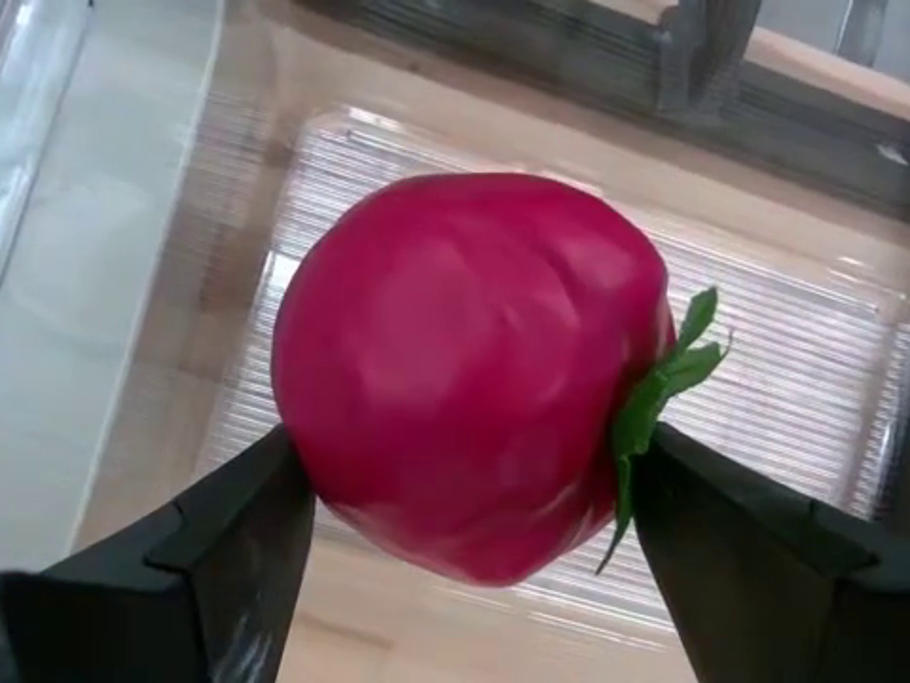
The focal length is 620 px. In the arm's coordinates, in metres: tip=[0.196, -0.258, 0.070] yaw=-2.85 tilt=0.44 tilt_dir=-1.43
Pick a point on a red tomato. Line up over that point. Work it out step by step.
Red tomato: pixel (467, 370)
Spot straight below the gripper: (472, 449)
Gap right in the picture ≈ -0.007 m
Gap up in the picture ≈ 0.012 m
Picture right, in the arm's axes = (cos(yaw), sin(yaw)) = (cos(-2.85), sin(-2.85)) = (-0.958, -0.287)
Picture up, in the arm's axes = (-sin(yaw), cos(yaw)) = (0.287, -0.958)
Move = gap right × picture right + gap up × picture up = -0.007 × (-0.958, -0.287) + 0.012 × (0.287, -0.958) = (0.010, -0.009) m
Goal = tip + move = (0.196, -0.258) + (0.010, -0.009) = (0.206, -0.267) m
Distance to move = √(0.010² + (-0.009)²) = 0.013 m
Lined up before moving (within 0.02 m)? 0.013 < 0.02, so yes
